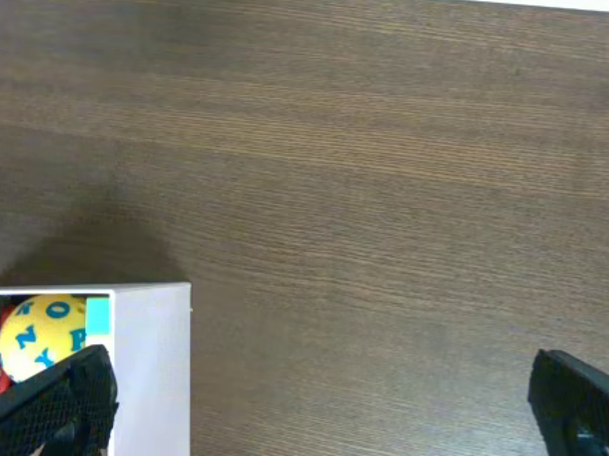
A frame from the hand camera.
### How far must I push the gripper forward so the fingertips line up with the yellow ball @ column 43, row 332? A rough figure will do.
156 mm

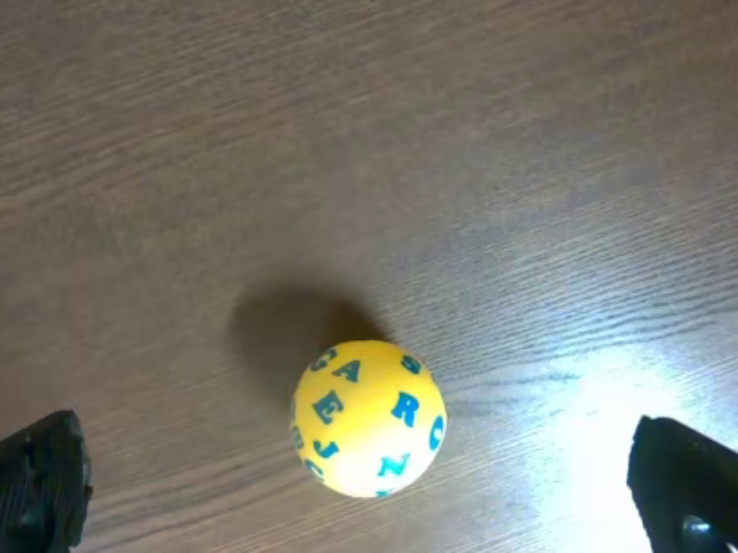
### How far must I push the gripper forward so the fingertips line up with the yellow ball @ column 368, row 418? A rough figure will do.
104 mm

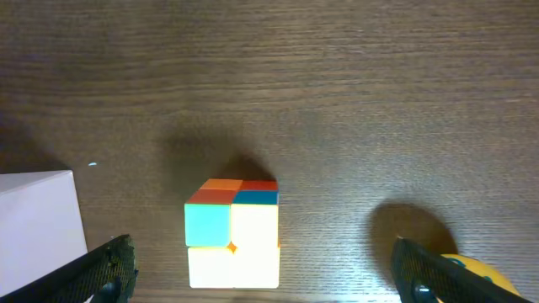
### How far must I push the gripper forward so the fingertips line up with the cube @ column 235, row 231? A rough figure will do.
43 mm

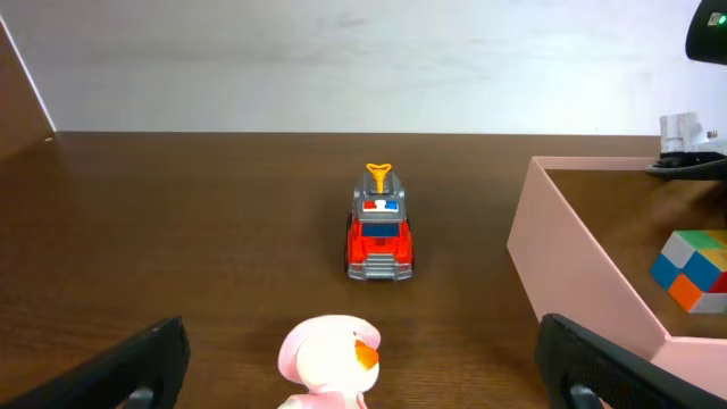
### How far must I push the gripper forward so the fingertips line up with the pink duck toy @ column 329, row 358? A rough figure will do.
93 mm

